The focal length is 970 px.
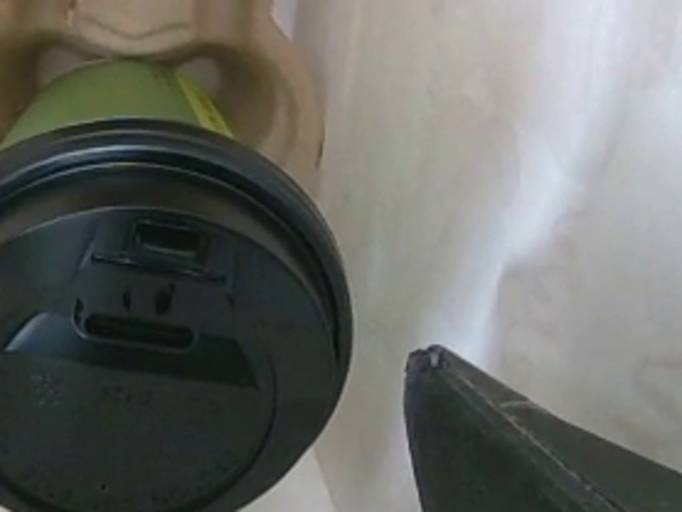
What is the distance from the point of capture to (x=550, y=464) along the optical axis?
0.10 metres

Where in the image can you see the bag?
(592, 11)

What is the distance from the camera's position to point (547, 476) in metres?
0.10

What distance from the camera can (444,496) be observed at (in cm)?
13.4

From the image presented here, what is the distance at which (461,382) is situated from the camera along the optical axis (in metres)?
0.13

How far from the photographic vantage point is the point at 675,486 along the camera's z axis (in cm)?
9.7

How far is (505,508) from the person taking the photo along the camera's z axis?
10.9 cm
